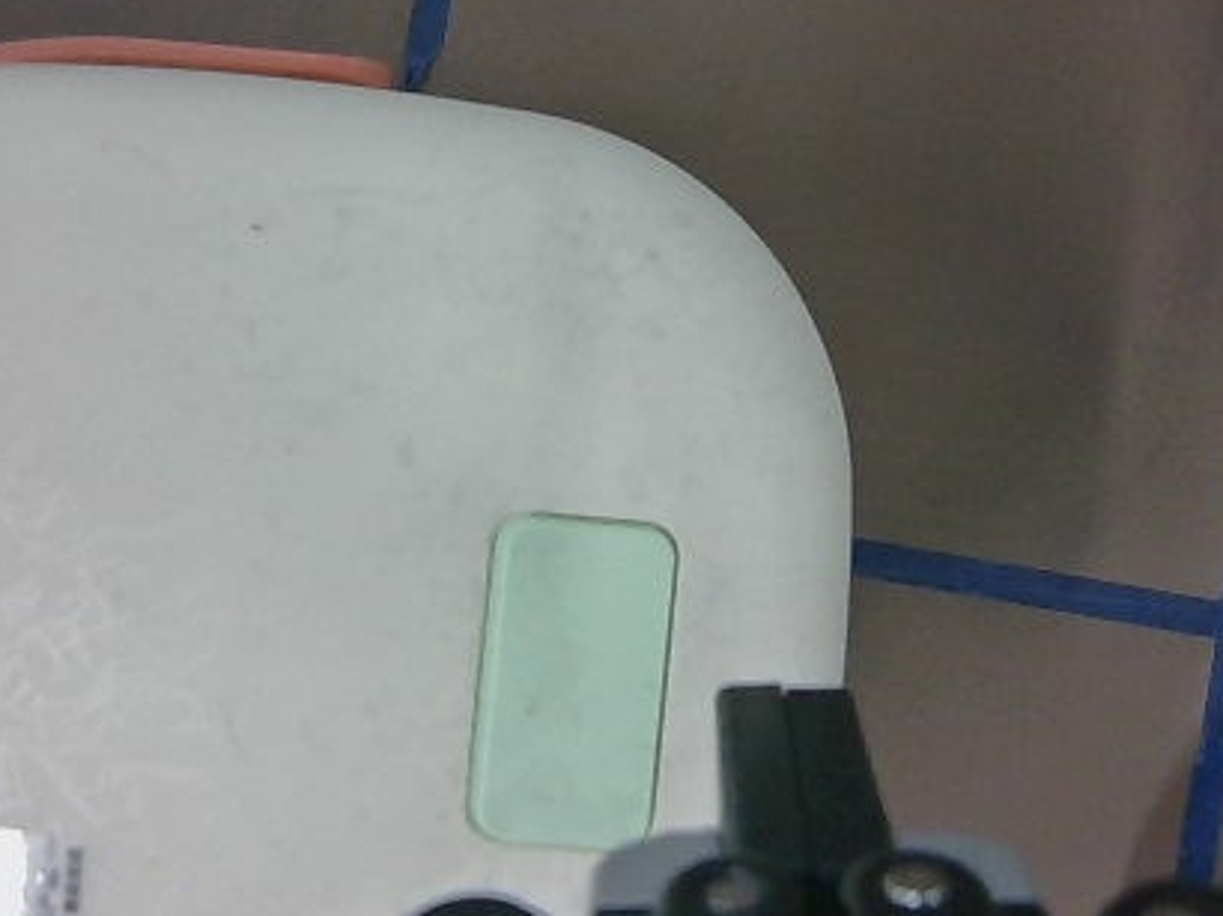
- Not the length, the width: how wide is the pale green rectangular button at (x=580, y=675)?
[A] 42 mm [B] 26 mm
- B
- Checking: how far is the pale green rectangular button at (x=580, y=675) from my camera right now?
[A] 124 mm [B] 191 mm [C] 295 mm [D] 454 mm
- B
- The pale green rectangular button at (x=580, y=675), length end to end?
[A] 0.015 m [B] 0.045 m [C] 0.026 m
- B
